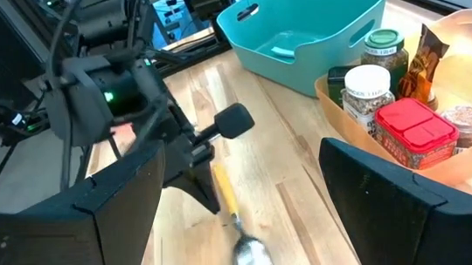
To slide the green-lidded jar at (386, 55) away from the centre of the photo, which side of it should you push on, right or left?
Left.

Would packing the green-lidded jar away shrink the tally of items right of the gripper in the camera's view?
Yes.

